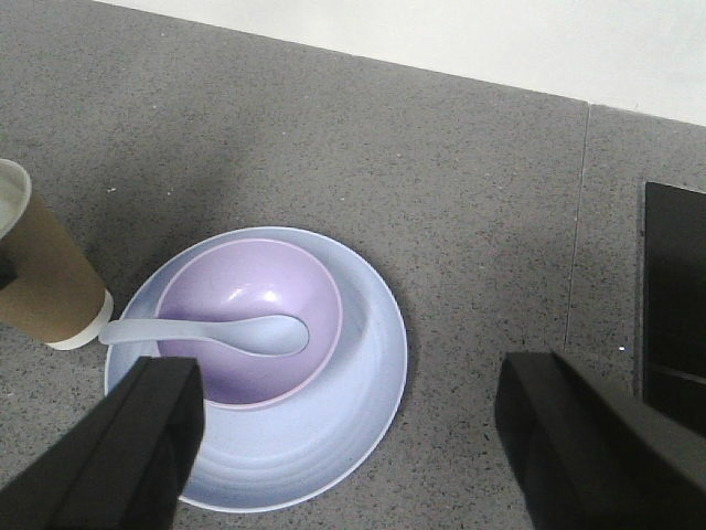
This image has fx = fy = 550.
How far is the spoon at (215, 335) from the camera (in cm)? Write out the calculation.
Real size ≈ 14.7 cm
Opposite edges: (99, 335), (308, 335)
Size in pixels = 308 - 99 = 209 px
Depth = focal length * real size / size in pixels = 550 * 14.7 / 209 = 38.7 cm
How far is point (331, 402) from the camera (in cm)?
40.4
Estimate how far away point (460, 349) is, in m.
0.435
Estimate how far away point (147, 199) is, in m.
0.519
